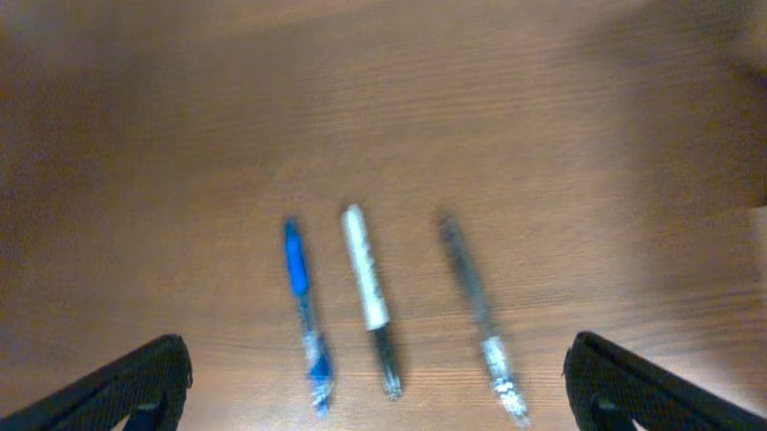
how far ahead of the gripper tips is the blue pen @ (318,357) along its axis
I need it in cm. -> 13.7cm
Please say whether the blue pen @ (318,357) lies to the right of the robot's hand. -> no
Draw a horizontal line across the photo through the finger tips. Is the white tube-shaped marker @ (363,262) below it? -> no
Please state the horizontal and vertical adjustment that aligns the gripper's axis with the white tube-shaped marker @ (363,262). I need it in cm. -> 1.4cm left, 7.9cm down
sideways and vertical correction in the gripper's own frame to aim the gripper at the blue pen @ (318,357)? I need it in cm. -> 4.8cm left, 14.4cm down
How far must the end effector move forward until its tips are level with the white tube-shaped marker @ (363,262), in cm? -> 16.3cm
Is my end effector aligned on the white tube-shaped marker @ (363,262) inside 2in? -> no
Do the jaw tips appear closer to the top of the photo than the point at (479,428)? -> yes
